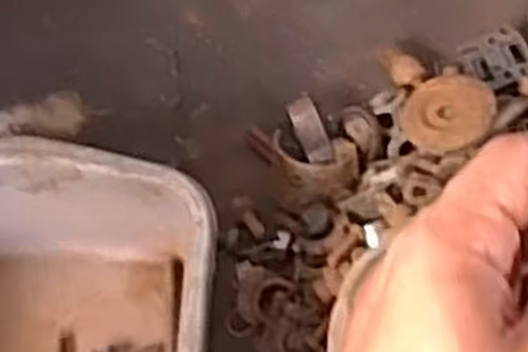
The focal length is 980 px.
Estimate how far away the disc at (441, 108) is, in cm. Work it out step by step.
Edge pixels: (398, 113), (497, 113)
True span ~ 7.4 cm
Span in the image = 497 - 398 = 99 px
Distance = focal length * true span / span in the image = 980 * 7.4 / 99 = 73.3 cm
